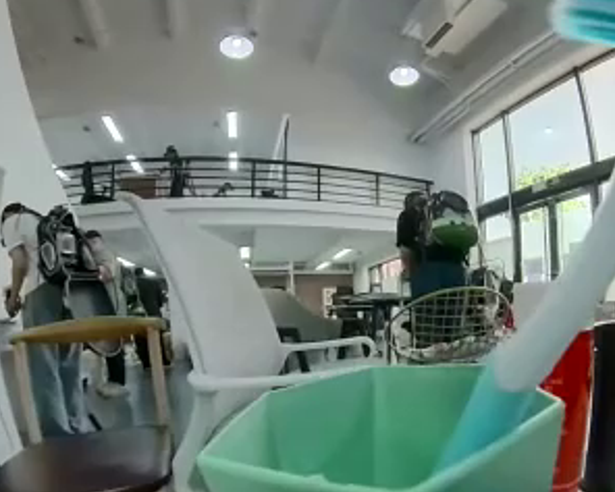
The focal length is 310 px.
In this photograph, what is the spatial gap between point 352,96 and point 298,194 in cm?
219.8

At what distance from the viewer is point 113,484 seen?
401mm

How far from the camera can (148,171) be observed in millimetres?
5908

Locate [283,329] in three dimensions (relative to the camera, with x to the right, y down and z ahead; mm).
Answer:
(-90, 285, 1094)

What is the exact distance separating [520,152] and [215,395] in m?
6.106

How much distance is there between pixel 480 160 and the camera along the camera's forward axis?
18.813ft

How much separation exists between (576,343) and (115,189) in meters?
6.299

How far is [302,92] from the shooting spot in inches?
238.18

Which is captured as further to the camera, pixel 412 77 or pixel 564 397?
pixel 412 77

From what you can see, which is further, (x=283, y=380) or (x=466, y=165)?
(x=466, y=165)

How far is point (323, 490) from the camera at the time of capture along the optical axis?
3.9 centimetres

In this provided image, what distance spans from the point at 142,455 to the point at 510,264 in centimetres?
573.1

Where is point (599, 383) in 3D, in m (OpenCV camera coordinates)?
(0.262, 0.108, 0.185)

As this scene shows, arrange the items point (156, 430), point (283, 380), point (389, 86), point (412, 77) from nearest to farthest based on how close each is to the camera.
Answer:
point (283, 380) < point (156, 430) < point (412, 77) < point (389, 86)

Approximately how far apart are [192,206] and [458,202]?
184.74 inches

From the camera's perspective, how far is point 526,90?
447.7 cm

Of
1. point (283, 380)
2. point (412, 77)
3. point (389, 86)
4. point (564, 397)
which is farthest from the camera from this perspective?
point (389, 86)

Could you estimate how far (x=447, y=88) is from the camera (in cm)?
576.7

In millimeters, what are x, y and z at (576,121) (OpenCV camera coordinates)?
(3799, -2224, 3767)

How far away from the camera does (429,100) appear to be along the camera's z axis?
633.7cm

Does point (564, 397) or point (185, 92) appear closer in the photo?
point (564, 397)

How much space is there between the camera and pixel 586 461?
171 mm

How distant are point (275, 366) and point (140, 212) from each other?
47.3 centimetres
